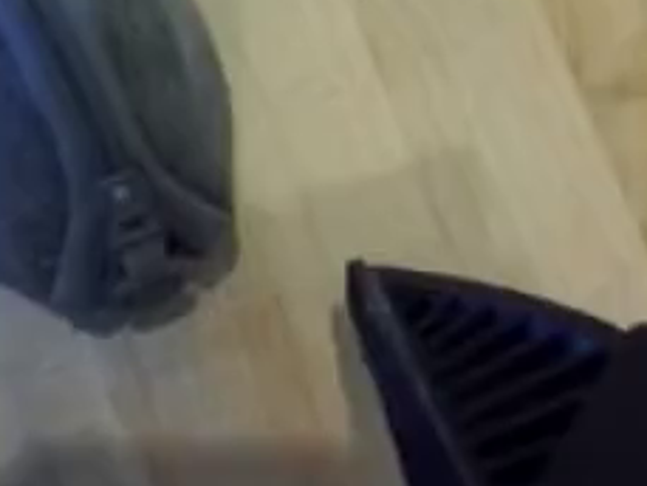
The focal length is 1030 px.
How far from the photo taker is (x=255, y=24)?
274 mm

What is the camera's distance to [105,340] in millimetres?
260

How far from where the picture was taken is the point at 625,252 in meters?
0.28

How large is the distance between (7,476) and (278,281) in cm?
8.5

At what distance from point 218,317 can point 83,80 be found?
106mm

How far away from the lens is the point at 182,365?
0.26 m

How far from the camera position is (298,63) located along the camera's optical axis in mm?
275

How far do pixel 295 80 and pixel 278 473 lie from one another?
0.331ft

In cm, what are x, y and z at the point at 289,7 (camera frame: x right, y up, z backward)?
(-0.9, 6.3, -27.5)

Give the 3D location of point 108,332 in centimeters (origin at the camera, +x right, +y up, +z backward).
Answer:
(-5.4, -2.3, -25.7)

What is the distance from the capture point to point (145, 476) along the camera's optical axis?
0.26m

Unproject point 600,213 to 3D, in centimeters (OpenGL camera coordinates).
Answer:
(6.9, 0.8, -28.4)

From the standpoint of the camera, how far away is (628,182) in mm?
286

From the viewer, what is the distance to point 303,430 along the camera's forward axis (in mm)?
266

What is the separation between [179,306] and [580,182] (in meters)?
0.11

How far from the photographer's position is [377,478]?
0.27 meters
